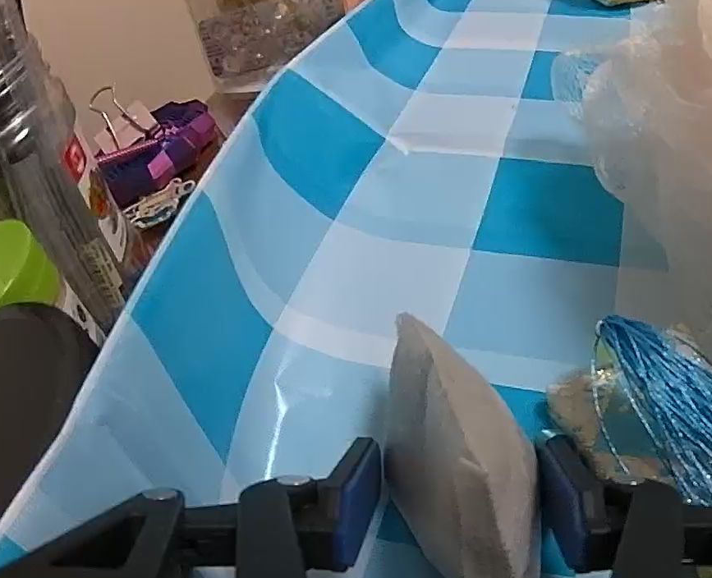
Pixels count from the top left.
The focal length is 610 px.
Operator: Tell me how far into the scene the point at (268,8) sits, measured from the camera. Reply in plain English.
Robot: The point at (268,8) has a depth from the camera of 0.310 metres.
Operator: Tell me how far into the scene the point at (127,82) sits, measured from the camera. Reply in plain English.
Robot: The point at (127,82) has a depth from the camera of 1.112 metres.
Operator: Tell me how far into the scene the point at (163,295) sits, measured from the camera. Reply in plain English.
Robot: The point at (163,295) has a depth from the camera of 0.147 metres.
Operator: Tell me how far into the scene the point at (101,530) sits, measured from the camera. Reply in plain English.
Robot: The point at (101,530) has a depth from the camera of 0.084 metres.
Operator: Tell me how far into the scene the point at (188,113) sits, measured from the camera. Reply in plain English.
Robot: The point at (188,113) has a depth from the camera of 0.325 metres.
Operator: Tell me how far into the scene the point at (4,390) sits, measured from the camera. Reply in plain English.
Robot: The point at (4,390) has a depth from the camera of 0.120 metres.
